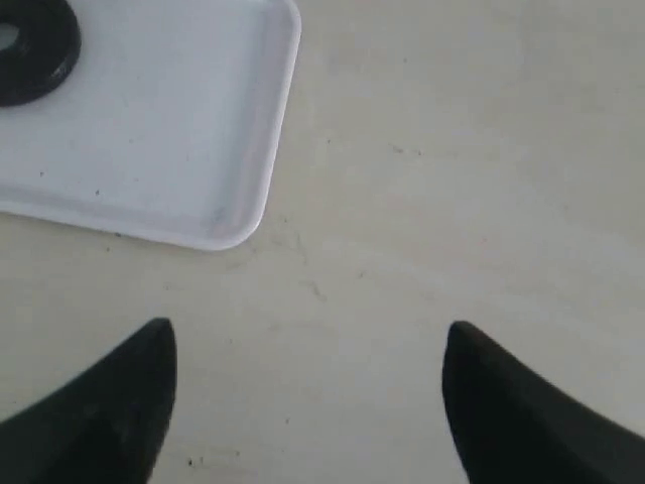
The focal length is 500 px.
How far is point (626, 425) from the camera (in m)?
0.335
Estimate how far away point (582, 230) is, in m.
0.361
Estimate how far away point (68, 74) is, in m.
0.313
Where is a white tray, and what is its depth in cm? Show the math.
Position in the image: (153, 146)
Opposite edges: (58, 88), (279, 131)
Span in the image = sqrt((279 - 58)^2 + (131 - 88)^2) = 225 px
Real span: about 14.0 cm
Depth = focal length * real span / span in the image = 500 * 14.0 / 225 = 31.1 cm
